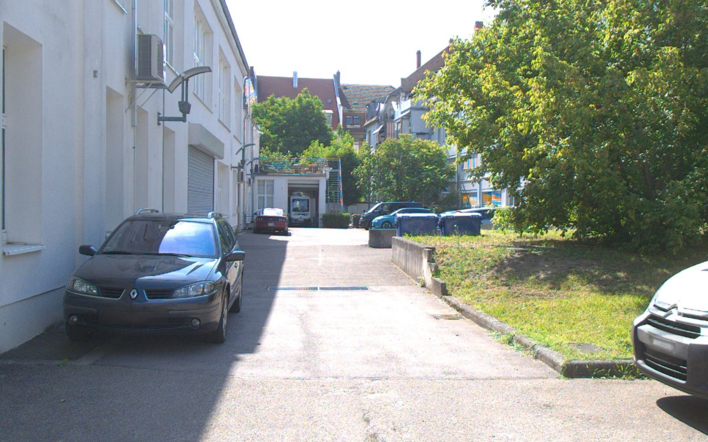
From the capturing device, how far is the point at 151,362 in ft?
23.7

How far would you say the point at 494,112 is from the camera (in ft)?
55.0

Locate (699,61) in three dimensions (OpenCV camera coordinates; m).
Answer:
(6.60, -2.92, 13.71)

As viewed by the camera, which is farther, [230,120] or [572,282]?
[230,120]

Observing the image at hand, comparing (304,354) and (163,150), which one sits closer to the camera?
(304,354)

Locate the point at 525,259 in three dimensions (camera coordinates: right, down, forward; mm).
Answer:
(3304, 707, 13935)

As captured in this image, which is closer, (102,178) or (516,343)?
(516,343)

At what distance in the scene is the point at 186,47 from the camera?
19.9 m

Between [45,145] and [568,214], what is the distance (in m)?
13.7

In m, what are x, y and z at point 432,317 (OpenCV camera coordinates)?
(1.20, 1.39, 10.96)

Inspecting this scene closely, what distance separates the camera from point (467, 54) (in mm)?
18396

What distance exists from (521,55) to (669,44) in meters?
3.42

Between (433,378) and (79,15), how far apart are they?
6762mm

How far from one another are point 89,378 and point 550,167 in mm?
10320

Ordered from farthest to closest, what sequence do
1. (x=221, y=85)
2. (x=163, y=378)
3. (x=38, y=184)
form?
(x=221, y=85) > (x=38, y=184) > (x=163, y=378)

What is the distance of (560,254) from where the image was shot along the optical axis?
45.7 feet

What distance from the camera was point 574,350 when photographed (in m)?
7.46

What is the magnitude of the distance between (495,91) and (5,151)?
9.92 metres

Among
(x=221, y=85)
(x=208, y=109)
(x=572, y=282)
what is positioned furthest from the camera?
(x=221, y=85)

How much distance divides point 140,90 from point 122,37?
1.52m

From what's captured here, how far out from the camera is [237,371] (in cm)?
697

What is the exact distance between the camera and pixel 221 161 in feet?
96.6

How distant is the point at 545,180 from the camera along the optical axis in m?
14.3
